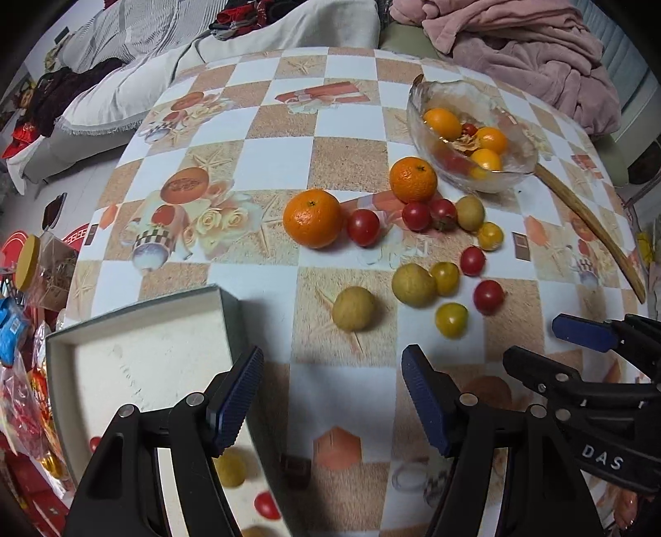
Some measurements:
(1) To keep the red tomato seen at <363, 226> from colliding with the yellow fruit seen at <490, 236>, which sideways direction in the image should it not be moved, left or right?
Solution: Right.
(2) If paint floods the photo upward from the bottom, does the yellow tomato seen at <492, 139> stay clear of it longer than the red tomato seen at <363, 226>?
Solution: Yes.
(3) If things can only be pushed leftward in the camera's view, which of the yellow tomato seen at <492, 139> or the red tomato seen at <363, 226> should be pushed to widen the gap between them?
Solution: The red tomato.
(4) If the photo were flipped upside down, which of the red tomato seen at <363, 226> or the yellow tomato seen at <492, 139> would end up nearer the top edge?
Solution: The red tomato.
